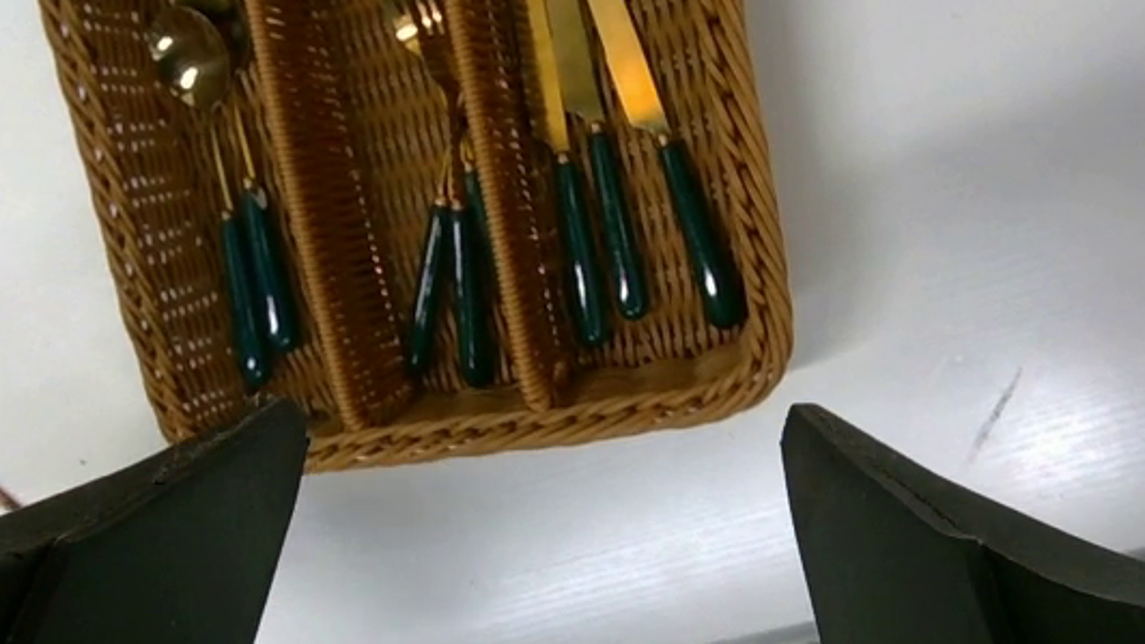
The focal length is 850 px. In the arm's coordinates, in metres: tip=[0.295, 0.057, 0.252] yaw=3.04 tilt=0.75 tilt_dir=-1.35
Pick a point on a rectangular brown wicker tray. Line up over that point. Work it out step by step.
Rectangular brown wicker tray: pixel (575, 397)
Spot straight below the gripper: (709, 276)
Error right in the picture ≈ -0.049 m
Error up in the picture ≈ -0.048 m
Picture right, in the arm's axes = (cos(yaw), sin(yaw)) = (cos(3.04), sin(3.04)) = (-0.995, 0.101)
Picture up, in the arm's axes = (-sin(yaw), cos(yaw)) = (-0.101, -0.995)
Move = error right × picture right + error up × picture up = -0.049 × (-0.995, 0.101) + (-0.048) × (-0.101, -0.995) = (0.054, 0.043) m
Target = tip + move = (0.295, 0.057) + (0.054, 0.043) = (0.349, 0.100) m
Distance to move = √(0.054² + 0.043²) = 0.069 m
Lined up before the move (within 0.02 m)? 0.069 ≥ 0.02, so no
